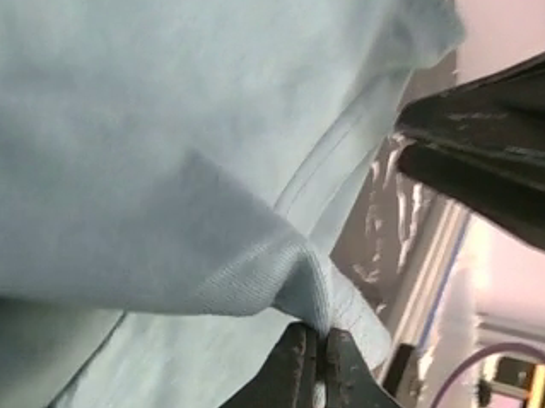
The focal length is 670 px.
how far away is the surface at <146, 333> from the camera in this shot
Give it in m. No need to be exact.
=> About 0.17 meters.
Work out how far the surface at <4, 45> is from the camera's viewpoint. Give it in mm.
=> About 114 millimeters.
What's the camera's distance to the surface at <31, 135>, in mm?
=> About 118 millimeters.
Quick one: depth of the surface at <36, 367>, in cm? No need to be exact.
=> About 13 centimeters.
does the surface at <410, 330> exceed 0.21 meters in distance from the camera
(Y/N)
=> Y.
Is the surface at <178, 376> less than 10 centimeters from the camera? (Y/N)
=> N.
